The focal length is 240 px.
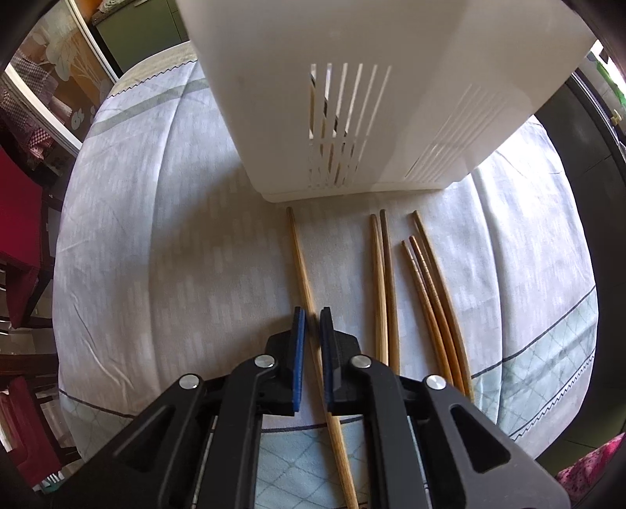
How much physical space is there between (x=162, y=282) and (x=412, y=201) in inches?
6.62

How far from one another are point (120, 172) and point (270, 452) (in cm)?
24.0

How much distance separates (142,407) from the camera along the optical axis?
0.362 ft

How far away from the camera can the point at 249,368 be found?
0.243 ft

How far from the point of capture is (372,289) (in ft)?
0.43

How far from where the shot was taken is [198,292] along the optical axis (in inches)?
5.12

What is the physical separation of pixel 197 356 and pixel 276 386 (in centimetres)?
7.6

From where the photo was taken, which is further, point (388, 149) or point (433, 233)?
point (433, 233)

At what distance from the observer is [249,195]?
14.3 centimetres

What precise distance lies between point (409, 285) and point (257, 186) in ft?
0.33

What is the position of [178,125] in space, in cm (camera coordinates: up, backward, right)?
(11.0, -15.8, -11.0)

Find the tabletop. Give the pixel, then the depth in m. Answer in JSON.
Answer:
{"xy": [156, 255], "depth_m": 0.134}

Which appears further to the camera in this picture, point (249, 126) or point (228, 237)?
point (228, 237)

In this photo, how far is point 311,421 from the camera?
0.379ft

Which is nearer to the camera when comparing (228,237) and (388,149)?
(388,149)

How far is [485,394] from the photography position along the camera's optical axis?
11.6 centimetres

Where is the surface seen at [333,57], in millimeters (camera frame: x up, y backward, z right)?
(52, -47, 6)

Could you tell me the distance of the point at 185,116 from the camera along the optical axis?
160 millimetres
